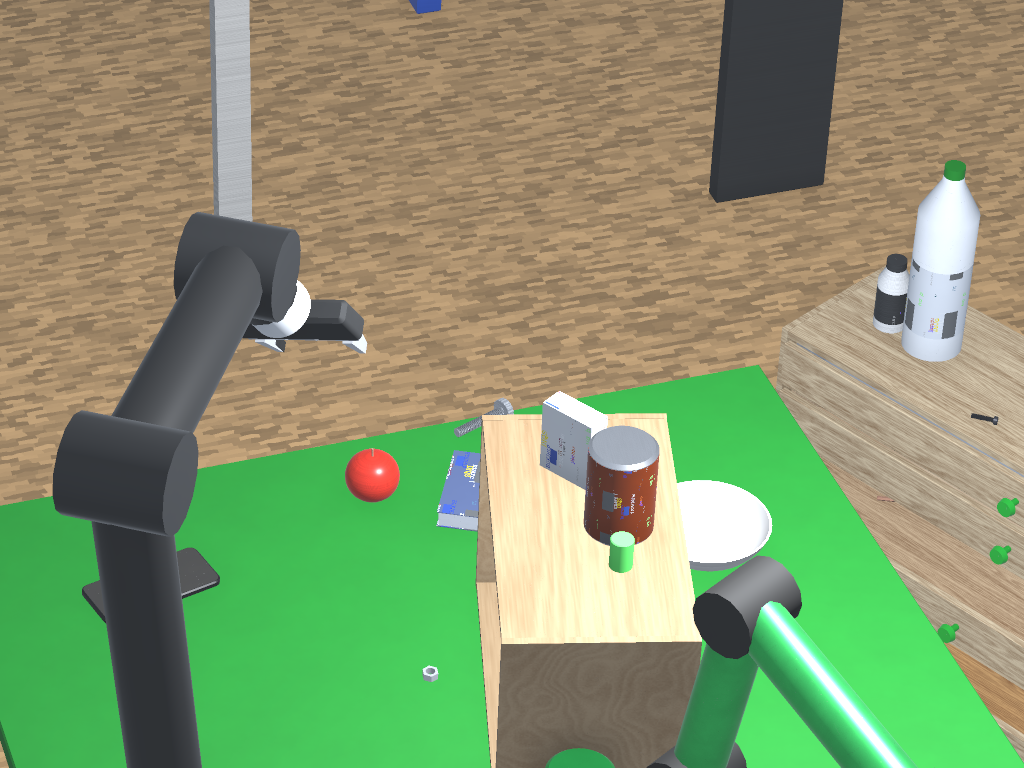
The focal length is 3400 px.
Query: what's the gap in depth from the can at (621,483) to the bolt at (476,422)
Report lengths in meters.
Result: About 0.58 metres.
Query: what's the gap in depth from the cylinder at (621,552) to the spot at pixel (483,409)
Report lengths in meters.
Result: About 2.02 metres.
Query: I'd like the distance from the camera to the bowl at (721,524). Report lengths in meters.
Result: About 3.97 metres.
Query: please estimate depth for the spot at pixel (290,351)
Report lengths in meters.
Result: About 5.64 metres.
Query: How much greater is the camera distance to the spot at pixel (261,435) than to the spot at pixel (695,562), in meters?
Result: About 1.60 metres.
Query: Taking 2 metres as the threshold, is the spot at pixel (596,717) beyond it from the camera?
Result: Yes.
